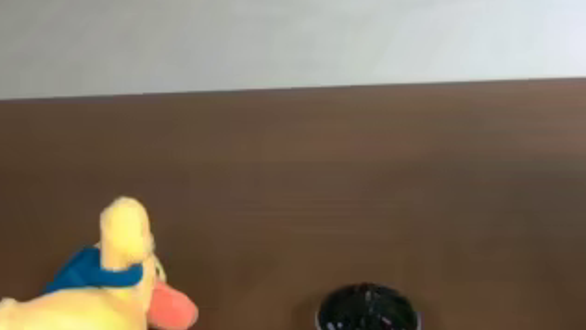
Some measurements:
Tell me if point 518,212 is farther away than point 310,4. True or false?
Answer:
false
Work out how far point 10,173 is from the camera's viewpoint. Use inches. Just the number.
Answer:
20.1
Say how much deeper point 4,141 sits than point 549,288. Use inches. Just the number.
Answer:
8.2
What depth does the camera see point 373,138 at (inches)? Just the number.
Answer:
20.7
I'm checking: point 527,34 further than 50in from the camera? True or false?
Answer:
false
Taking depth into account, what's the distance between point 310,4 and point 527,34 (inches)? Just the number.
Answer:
8.1
